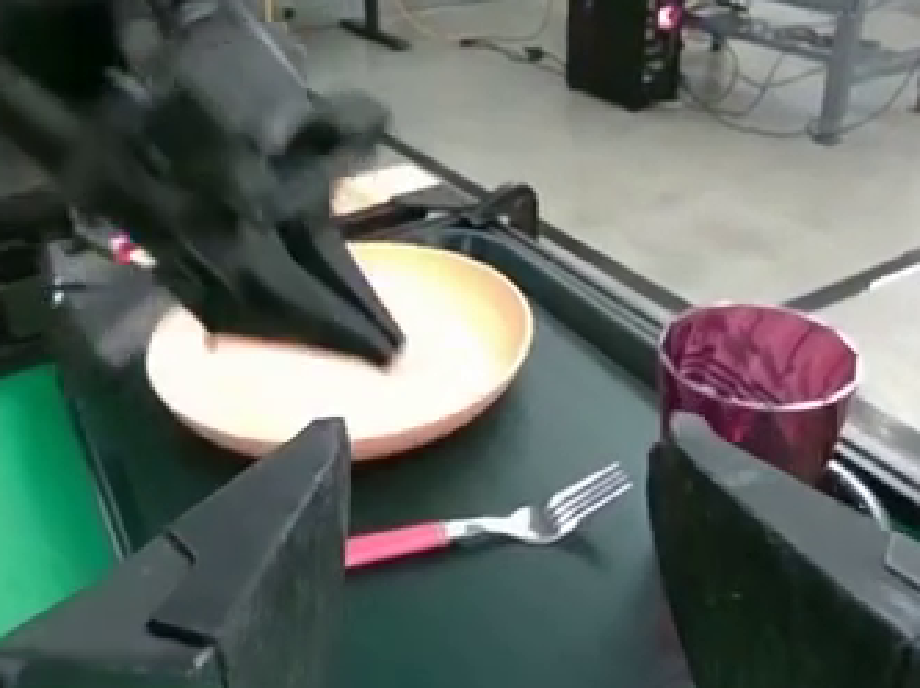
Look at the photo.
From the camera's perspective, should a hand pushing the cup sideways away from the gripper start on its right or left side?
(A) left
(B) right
A
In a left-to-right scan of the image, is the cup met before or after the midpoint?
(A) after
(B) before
A
